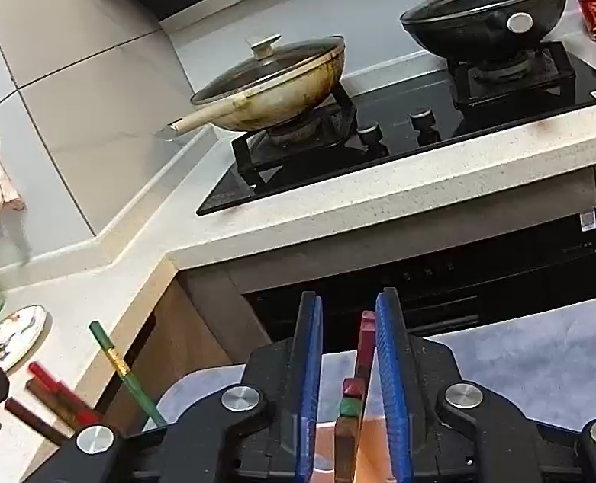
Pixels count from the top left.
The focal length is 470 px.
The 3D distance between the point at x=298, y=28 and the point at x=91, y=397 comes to 37.0 inches.
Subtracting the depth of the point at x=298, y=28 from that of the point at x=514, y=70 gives -13.2 inches.
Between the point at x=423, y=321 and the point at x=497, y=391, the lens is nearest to the point at x=497, y=391.
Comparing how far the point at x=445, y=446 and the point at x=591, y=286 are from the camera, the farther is the point at x=591, y=286.
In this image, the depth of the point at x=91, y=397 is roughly 21.5 inches.
